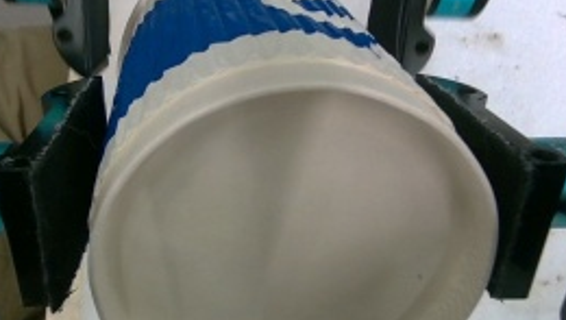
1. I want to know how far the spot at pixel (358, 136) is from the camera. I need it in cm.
6.5 cm or so.
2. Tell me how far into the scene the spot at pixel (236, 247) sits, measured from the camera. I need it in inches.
Close to 2.9 in.
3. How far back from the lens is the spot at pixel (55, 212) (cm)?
That's 7.6 cm.
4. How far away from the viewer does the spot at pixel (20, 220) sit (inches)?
That's 2.7 in.
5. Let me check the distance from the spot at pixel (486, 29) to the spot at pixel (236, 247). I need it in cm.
approx 24.3 cm
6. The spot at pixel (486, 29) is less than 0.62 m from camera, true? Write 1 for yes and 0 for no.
1
